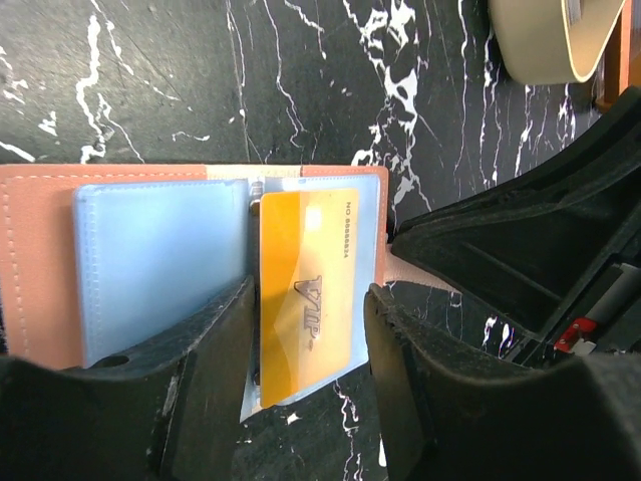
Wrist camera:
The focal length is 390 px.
- Is the orange card at (305, 230) more remote from the camera than the blue card at (159, 264)? Return JSON.
- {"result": true}
- Along the optical axis, what's the offset from the holder at (29, 260) to the dish at (536, 38)? [centimeters] Return JSON.
- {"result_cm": 13.0}
- More than 7 centimeters between the camera and the point at (293, 108)? Return JSON.
- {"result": true}
